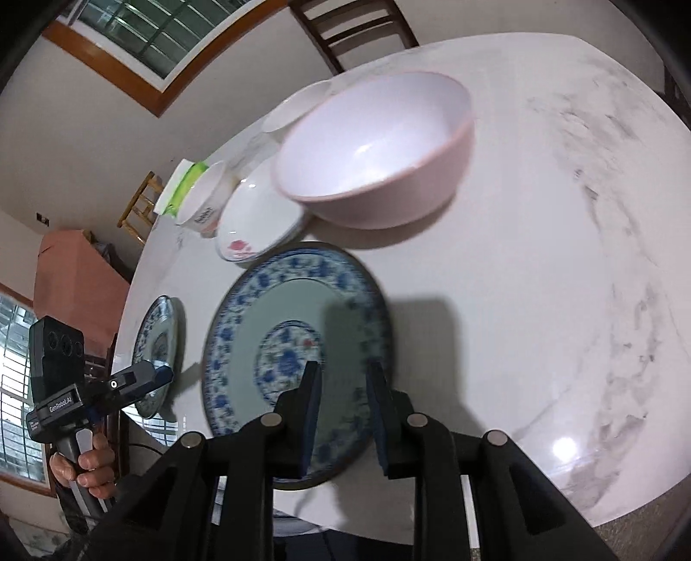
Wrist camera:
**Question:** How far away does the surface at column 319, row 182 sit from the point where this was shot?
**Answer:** approx. 204 millimetres

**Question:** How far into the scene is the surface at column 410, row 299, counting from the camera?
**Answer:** approx. 178 millimetres

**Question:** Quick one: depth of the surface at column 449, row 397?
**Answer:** approx. 142 millimetres

